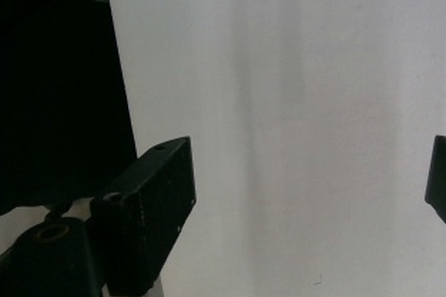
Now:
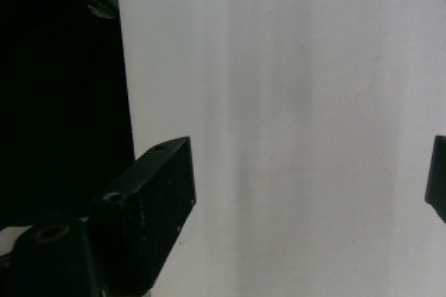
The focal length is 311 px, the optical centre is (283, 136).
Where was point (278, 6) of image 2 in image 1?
out of view
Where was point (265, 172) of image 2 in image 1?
[256, 123]
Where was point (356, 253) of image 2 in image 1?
[349, 200]
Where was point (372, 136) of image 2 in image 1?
[359, 84]
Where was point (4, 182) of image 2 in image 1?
[12, 154]
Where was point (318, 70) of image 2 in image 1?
[302, 20]
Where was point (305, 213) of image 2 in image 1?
[297, 163]
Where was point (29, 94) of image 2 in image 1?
[28, 68]
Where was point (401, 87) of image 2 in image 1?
[385, 34]
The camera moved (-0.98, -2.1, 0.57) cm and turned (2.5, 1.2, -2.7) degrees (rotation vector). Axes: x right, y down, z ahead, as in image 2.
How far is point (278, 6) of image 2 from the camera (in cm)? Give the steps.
Same point in image 1: out of view, so can't triangulate
Depth by eye ≈ 16.8 cm
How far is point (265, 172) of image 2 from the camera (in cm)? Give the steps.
Same point in image 1: (256, 123)
Lens distortion: small
With the camera's turn undone = (256, 123) rotated by (-2.5, -1.2, 2.7) degrees = (250, 135)
Shift in y = 135 - 172 = -37 px
Pixels from centre = 135 - 136 = -1 px
Depth = (focal length · move down - pixels from centre · move ahead) / shift = (311 · (-2.1) - (-1) · 0.57) / (-37) = (-653.1 - (-0.57)) / (-37) = -652.53 / (-37) = 17.6 cm
